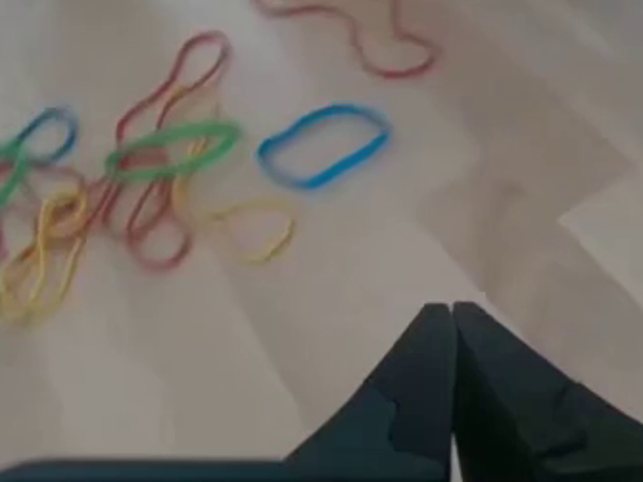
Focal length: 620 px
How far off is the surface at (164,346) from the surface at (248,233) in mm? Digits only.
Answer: 67
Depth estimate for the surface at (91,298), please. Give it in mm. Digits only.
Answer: 326
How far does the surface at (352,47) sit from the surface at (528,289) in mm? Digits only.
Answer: 180
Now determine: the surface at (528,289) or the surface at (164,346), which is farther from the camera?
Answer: surface at (164,346)
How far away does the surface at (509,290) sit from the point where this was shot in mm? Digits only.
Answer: 262
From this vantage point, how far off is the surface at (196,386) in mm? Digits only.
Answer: 285
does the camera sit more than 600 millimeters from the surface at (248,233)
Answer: no
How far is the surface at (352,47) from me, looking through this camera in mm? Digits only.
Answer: 359
